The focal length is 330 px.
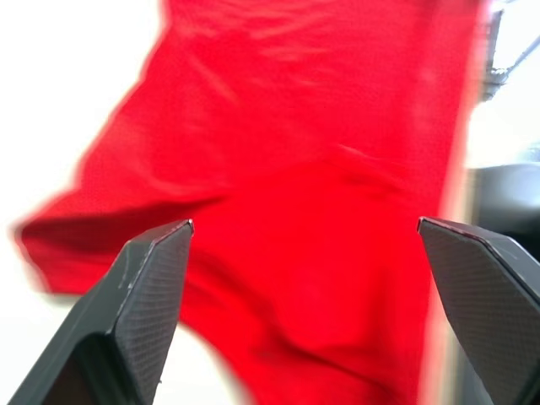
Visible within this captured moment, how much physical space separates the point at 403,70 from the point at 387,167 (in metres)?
0.108

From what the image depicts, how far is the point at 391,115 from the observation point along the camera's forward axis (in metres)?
0.236

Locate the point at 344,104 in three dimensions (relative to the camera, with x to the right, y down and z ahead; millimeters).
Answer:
(56, -73, 247)

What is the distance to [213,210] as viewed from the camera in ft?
0.652

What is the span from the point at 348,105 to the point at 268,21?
0.392 feet

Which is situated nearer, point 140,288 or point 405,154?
point 140,288

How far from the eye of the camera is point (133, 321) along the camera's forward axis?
0.061m

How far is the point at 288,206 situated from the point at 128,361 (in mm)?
148

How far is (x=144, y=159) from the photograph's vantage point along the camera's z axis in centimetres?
21.6

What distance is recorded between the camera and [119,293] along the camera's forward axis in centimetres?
6.1

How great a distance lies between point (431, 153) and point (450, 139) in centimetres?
2.0

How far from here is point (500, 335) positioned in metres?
0.066

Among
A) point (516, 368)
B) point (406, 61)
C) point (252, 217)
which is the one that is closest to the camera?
point (516, 368)

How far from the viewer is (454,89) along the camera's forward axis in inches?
9.71

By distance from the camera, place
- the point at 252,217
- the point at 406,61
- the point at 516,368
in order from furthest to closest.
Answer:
1. the point at 406,61
2. the point at 252,217
3. the point at 516,368

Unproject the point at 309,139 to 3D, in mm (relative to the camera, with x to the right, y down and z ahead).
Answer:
(27, -42, 227)

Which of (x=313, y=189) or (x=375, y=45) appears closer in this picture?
(x=313, y=189)

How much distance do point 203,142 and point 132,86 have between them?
0.319 ft

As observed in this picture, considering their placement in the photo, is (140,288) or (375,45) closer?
(140,288)

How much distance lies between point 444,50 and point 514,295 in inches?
10.78

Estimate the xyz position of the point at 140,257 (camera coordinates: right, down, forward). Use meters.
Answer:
(-0.027, 0.012, 0.069)

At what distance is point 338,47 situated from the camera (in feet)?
0.924

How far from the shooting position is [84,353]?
0.180 feet
